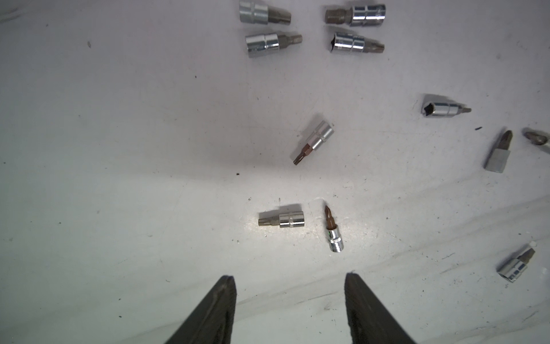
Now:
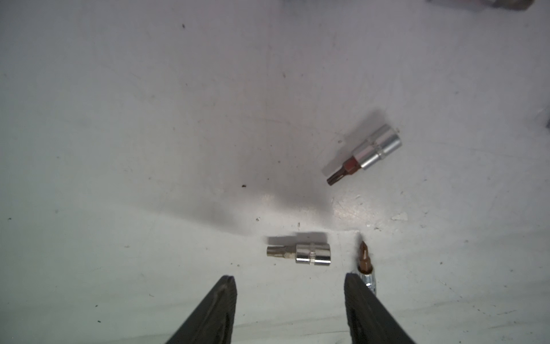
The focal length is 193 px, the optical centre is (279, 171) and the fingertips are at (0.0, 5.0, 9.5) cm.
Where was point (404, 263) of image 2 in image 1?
[360, 222]
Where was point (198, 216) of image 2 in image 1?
[205, 203]
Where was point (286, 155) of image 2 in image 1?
[265, 148]
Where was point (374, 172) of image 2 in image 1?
[324, 153]
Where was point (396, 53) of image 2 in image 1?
[321, 80]
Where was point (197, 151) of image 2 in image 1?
[204, 153]
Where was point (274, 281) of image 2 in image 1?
[266, 251]
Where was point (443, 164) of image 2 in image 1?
[366, 143]
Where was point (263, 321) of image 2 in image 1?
[261, 294]
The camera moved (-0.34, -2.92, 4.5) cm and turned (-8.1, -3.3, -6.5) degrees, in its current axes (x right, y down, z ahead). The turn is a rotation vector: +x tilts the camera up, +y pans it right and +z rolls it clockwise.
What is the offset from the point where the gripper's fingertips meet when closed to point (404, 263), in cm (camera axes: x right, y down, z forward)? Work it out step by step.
In image 1: (360, 222)
Lens distortion: small
Corrected for the turn = (360, 222) rotated by (8.1, 3.3, 6.5) degrees = (366, 204)
Parallax in y = 204 - 263 = -59 px
Pixels from centre = 204 - 171 = 33 px
Depth = (focal length · move down - pixels from centre · move ahead) / parallax = (193 · (-2.92) - 33 · 4.5) / (-59) = (-563.56 - 148.5) / (-59) = -712.06 / (-59) = 12.1 cm
Right of the camera ≈ 7.8 cm
Down from the camera ≈ 5.5 cm
From the fingertips = (right, down, depth) - fingertips = (7.8, 5.5, 12.1) - (0.0, 5.0, 9.5) = (7.8, 0.5, 2.6) cm
Between the fingers? no
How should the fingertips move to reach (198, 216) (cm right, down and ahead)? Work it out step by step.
In image 1: (205, 203)
Lens distortion: small
Corrected for the turn = (205, 203) rotated by (8.1, 3.3, 6.5) degrees = (217, 167)
Parallax in y = 167 - 216 = -49 px
Pixels from centre = 167 - 171 = -4 px
Depth = (focal length · move down - pixels from centre · move ahead) / parallax = (193 · (-2.92) - (-4) · 4.5) / (-49) = (-563.56 - (-18)) / (-49) = -545.56 / (-49) = 11.1 cm
Right of the camera = (x - centre x) · depth / focal length = (198 - 279) · 11.1 / 193 = -4.7 cm
Down from the camera = (y - centre y) · depth / focal length = (216 - 171) · 11.1 / 193 = 2.6 cm
From the fingertips = (right, down, depth) - fingertips = (-4.7, 2.6, 11.1) - (0.0, 5.0, 9.5) = (-4.7, -2.4, 1.6) cm
Between the fingers? no
